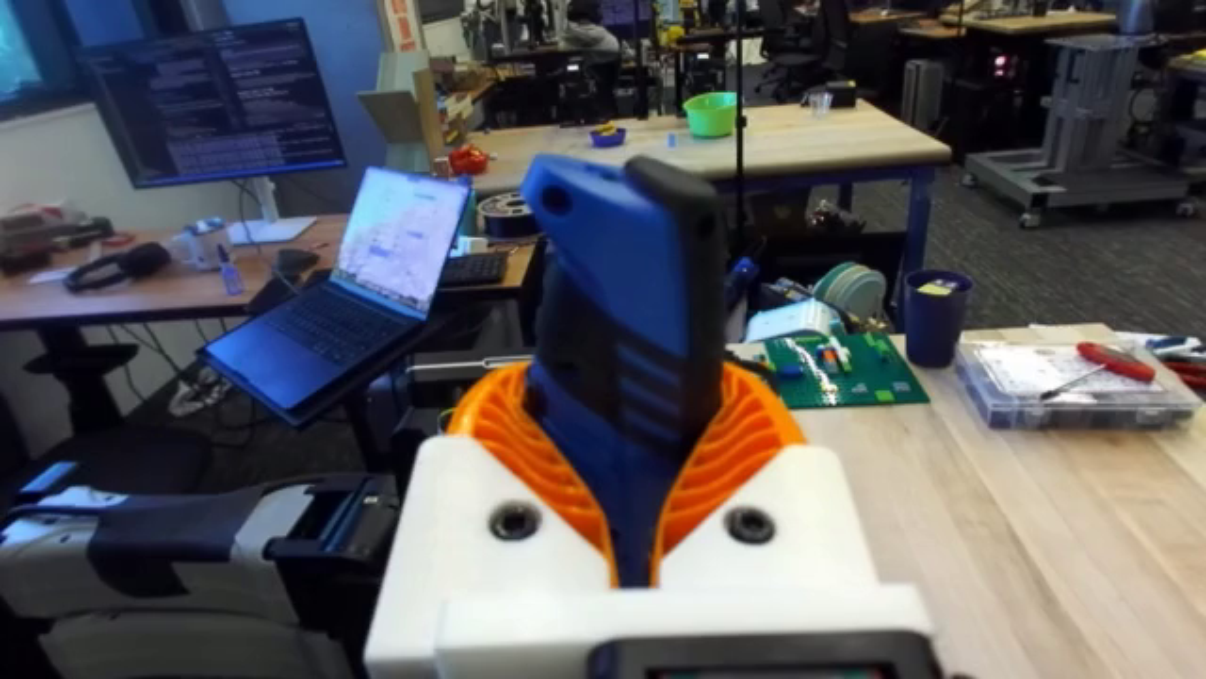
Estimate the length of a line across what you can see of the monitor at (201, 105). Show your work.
Real span ≈ 58.5 cm
Endpoints: (103, 117), (326, 91)
Span in the image = sqrt((326 - 103)^2 + (117 - 91)^2) = 225 px
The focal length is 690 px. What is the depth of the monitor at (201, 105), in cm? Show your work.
Distance from the camera = focal length * real span / span in the image = 690 * 58.5 / 225 = 179.4 cm
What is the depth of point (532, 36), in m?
4.24
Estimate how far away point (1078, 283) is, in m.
2.73
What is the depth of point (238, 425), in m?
2.38
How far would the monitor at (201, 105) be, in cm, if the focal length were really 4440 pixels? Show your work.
Distance from the camera = focal length * real span / span in the image = 4440 * 58.5 / 225 = 1154.4 cm
